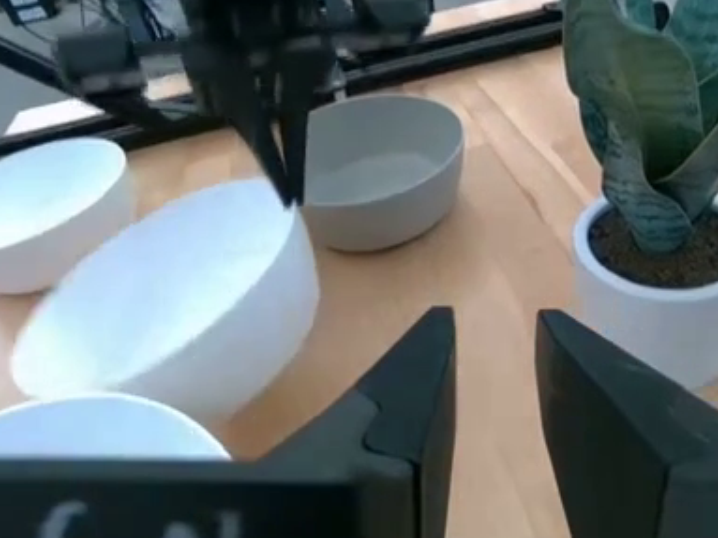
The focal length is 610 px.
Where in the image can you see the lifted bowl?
(190, 300)

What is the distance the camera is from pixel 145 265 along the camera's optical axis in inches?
15.28

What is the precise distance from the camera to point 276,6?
314mm

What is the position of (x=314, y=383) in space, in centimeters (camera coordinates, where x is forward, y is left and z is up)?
(38.2, 2.6, -7.0)

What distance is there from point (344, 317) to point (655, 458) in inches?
14.21

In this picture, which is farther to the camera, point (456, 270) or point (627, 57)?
point (456, 270)

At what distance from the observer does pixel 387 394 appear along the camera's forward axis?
7.6 centimetres

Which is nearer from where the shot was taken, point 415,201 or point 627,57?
point 627,57

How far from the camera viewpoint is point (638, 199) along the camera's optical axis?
271mm

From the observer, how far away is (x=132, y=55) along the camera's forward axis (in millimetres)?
307

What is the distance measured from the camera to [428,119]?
50.6cm

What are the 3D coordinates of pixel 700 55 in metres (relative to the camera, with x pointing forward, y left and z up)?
(0.270, -0.163, 0.102)

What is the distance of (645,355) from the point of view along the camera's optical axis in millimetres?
305

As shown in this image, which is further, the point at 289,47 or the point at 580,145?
the point at 580,145

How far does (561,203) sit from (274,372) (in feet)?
0.887

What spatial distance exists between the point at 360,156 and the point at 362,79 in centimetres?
16.6

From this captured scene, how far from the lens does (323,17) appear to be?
0.328 metres

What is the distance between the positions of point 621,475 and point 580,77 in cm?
19.5
